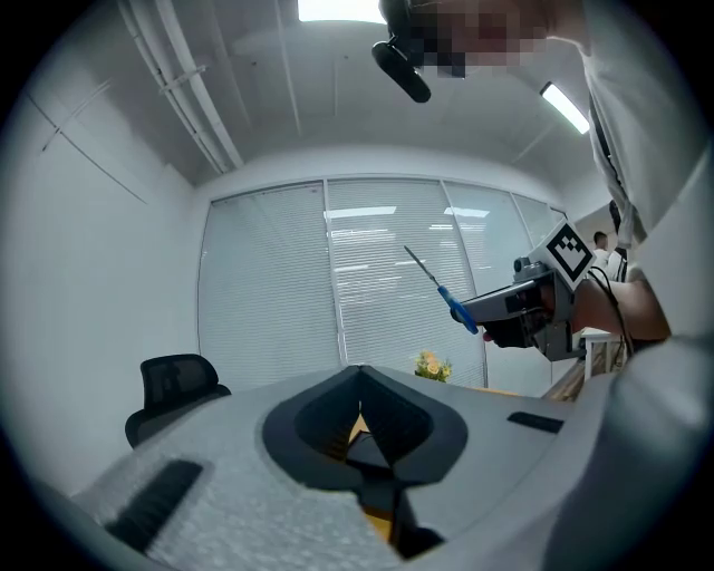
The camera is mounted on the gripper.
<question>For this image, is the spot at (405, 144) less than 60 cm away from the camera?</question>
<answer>No.</answer>
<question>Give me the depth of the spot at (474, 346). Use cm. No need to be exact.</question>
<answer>111</answer>
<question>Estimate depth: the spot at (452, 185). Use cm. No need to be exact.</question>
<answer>134</answer>
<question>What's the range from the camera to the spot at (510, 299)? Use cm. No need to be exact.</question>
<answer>15</answer>
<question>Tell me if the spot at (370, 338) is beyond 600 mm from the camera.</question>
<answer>Yes.</answer>
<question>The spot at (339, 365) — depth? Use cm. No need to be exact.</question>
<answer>102</answer>
